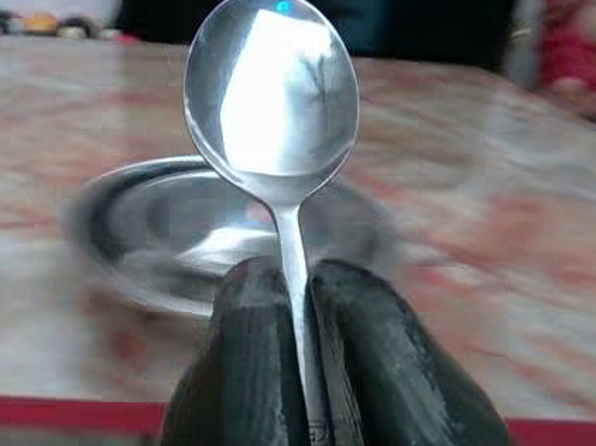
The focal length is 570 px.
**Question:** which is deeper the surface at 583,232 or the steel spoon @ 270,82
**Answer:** The surface at 583,232 is farther.

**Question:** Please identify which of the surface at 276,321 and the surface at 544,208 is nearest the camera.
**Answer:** The surface at 276,321 is nearer the lens.

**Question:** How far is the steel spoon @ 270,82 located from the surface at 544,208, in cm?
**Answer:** It comes to 38.7 cm.

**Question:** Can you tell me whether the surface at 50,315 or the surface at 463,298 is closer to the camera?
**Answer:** That would be the surface at 50,315.

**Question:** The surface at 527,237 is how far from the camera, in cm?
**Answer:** I'd estimate 40.9 cm.

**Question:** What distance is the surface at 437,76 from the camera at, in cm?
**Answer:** About 89.0 cm.

